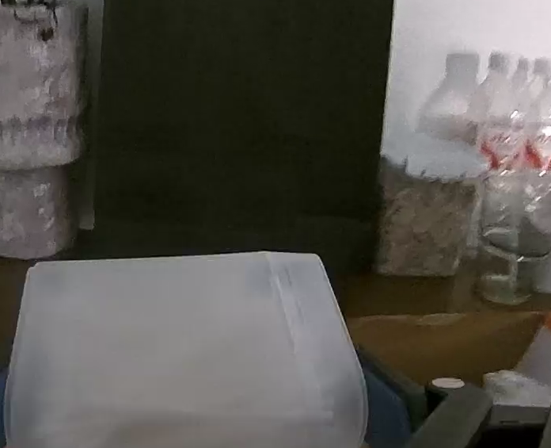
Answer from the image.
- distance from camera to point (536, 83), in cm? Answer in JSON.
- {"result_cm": 61.5}
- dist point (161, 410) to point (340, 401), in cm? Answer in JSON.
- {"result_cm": 3.7}
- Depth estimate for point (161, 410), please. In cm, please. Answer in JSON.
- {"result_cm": 11.3}
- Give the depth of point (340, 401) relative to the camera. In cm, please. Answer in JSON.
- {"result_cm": 12.1}
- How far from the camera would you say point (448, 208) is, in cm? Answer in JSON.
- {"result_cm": 56.1}
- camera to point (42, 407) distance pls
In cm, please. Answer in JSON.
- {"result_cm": 10.9}
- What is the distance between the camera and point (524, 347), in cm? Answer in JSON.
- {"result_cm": 38.4}
